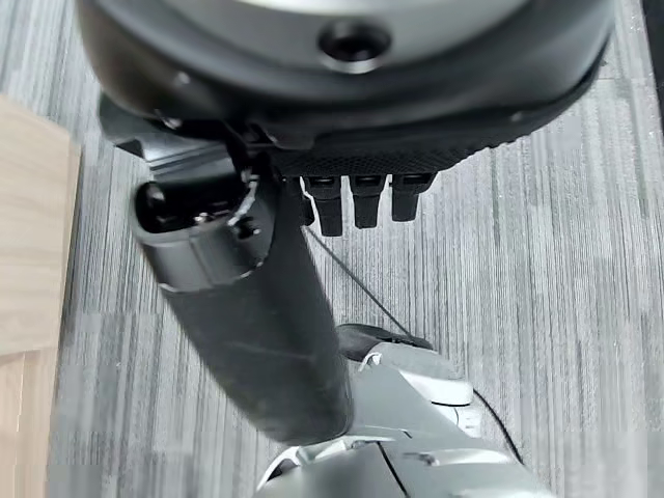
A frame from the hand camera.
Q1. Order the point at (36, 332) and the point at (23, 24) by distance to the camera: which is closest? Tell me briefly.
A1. It looks like the point at (36, 332) is nearer.

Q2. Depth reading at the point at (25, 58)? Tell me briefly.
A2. That's 64.2 cm.

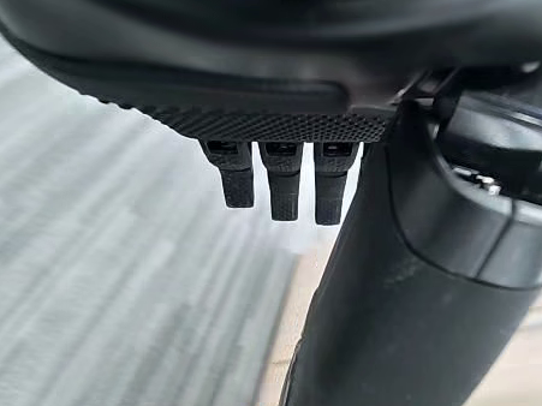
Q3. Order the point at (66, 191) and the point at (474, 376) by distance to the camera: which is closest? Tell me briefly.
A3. It looks like the point at (474, 376) is nearer.

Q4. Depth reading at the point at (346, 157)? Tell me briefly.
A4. That's 13.2 cm.

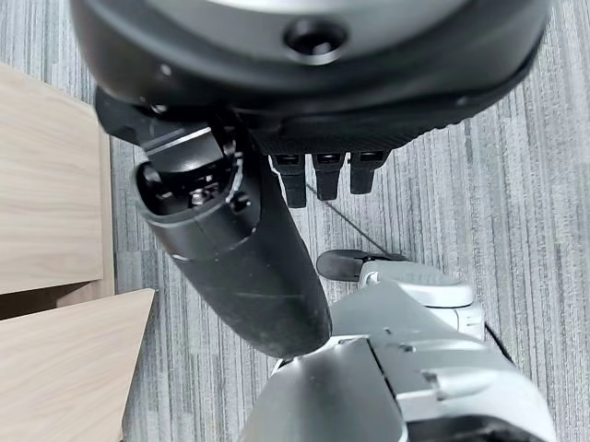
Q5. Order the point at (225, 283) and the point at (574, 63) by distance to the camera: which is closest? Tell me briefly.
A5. It looks like the point at (225, 283) is nearer.

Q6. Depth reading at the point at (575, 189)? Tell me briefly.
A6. That's 49.2 cm.

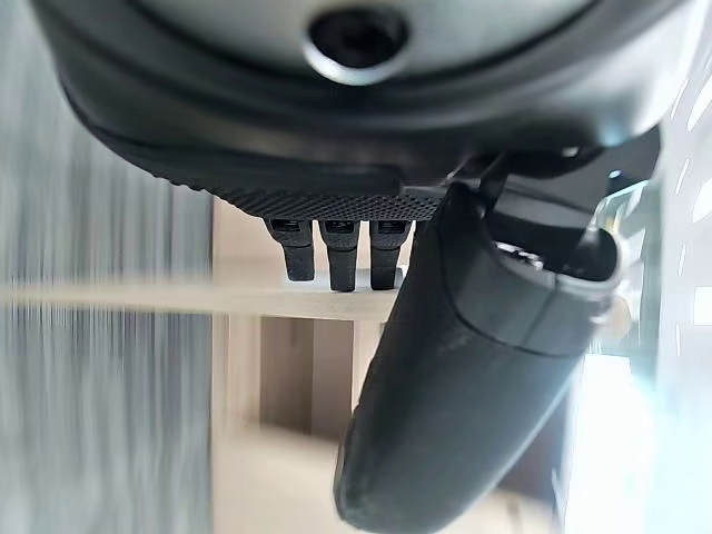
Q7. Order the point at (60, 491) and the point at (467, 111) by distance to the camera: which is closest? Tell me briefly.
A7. It looks like the point at (467, 111) is nearer.

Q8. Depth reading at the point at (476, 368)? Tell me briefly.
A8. That's 7.3 cm.

